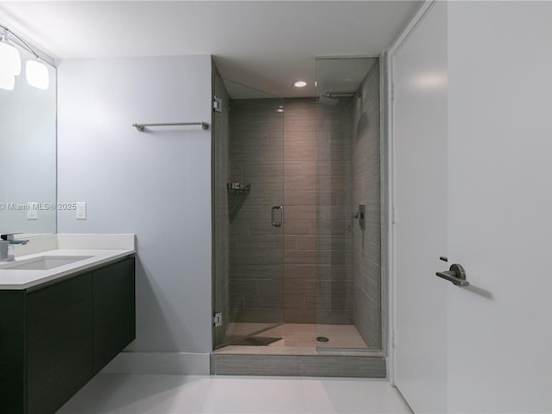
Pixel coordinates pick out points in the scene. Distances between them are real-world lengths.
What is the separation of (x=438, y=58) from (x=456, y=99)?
557 mm

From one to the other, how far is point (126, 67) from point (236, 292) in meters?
2.04

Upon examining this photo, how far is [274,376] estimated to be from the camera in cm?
217

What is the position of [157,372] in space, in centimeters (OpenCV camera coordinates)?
(-88, 123, 217)

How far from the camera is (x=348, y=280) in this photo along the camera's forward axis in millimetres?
2441

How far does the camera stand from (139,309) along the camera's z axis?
2209 millimetres

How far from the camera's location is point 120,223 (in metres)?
2.22

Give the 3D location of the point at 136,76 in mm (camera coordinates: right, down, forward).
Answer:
(-1068, -997, 2217)

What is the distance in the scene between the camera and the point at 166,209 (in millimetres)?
2226

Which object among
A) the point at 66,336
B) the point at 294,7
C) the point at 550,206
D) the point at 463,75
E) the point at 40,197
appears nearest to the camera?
the point at 550,206

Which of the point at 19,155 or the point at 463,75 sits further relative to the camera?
the point at 19,155

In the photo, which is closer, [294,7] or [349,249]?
[294,7]

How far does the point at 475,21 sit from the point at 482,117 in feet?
1.00

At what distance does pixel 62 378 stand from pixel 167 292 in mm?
872

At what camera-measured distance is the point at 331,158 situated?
2.49 metres

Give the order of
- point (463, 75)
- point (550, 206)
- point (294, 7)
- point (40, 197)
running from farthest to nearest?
point (40, 197) > point (294, 7) > point (463, 75) > point (550, 206)

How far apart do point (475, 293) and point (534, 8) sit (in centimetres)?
77

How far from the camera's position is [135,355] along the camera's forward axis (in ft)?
7.15

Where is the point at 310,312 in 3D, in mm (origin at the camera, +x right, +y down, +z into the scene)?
(333, 1036, 2937)

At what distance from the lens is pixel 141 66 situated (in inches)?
87.4

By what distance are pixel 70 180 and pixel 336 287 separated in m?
2.26

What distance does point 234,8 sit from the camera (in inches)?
66.2
